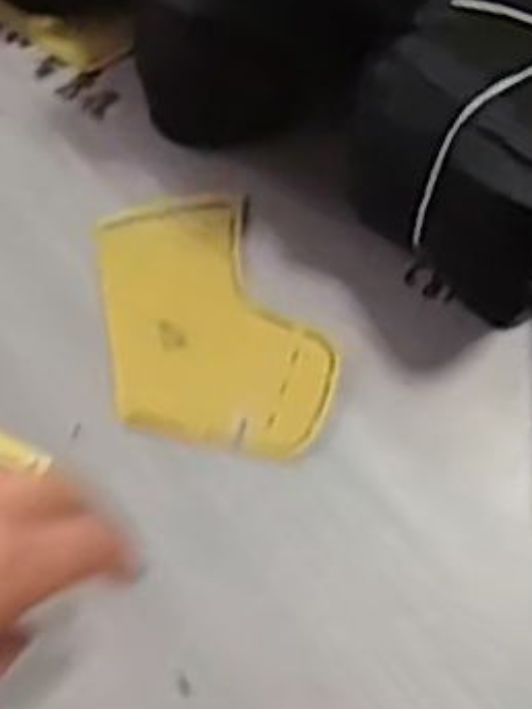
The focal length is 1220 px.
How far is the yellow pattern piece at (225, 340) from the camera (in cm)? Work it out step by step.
Endpoints: (216, 194), (216, 447)
Real size ≈ 11.1 cm
Size in pixels = 447 − 194 = 253 px
Depth = focal length × real size / size in pixels = 1220 × 11.1 / 253 = 53.5 cm
